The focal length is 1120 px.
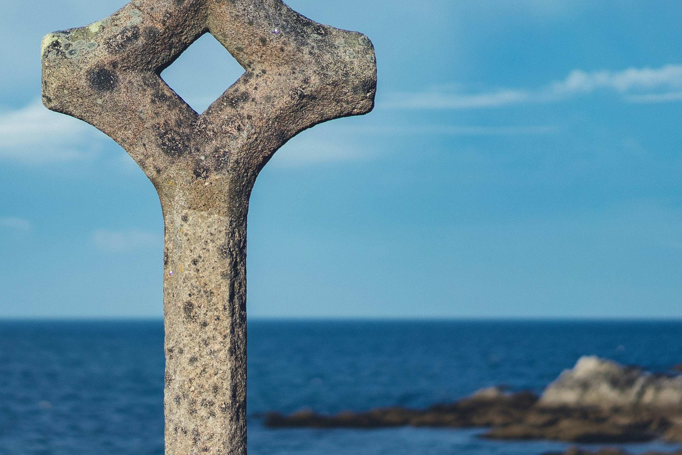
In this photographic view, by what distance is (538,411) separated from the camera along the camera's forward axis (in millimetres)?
38805

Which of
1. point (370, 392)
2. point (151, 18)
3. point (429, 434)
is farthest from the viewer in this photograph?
point (370, 392)

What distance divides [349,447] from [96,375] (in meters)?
44.5

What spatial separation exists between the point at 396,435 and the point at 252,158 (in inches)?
1315

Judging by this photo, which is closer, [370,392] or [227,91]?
[227,91]

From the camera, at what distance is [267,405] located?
54014 millimetres

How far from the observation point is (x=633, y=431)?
33072 millimetres

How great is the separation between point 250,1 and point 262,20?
86mm

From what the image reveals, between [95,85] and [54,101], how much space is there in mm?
162

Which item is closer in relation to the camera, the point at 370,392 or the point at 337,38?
the point at 337,38

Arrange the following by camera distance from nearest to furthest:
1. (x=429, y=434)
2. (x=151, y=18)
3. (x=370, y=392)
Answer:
(x=151, y=18), (x=429, y=434), (x=370, y=392)

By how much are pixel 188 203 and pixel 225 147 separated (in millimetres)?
239

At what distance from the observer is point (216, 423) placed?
157 inches

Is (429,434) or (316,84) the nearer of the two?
(316,84)

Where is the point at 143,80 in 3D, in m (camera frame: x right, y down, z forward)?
(-0.71, -0.53, 3.94)

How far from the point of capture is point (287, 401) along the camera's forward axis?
55739 millimetres

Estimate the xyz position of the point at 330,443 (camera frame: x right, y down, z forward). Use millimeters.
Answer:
(-396, 6639, 35358)

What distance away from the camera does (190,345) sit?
400 centimetres

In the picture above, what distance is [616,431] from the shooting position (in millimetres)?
32913

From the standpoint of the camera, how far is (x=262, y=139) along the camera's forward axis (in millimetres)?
4035

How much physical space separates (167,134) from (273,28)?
1.79 ft

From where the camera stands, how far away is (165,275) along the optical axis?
4.03 m

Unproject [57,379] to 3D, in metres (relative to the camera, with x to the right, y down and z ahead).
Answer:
(-18.06, 9.72, 70.69)
